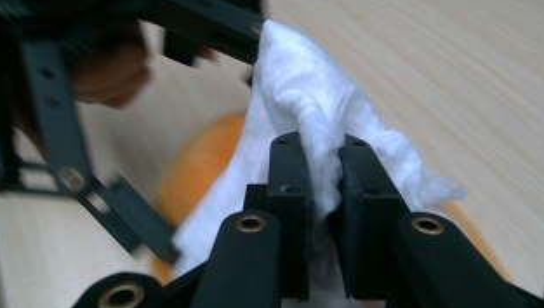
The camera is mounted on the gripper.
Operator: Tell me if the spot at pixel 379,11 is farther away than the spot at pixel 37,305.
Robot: yep
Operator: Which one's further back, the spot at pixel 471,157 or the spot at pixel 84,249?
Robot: the spot at pixel 471,157
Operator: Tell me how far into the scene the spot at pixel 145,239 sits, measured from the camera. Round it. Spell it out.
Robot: twelve centimetres
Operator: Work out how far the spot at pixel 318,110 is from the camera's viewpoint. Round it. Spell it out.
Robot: ten centimetres
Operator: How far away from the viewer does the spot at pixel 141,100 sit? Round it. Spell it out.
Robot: twenty-nine centimetres
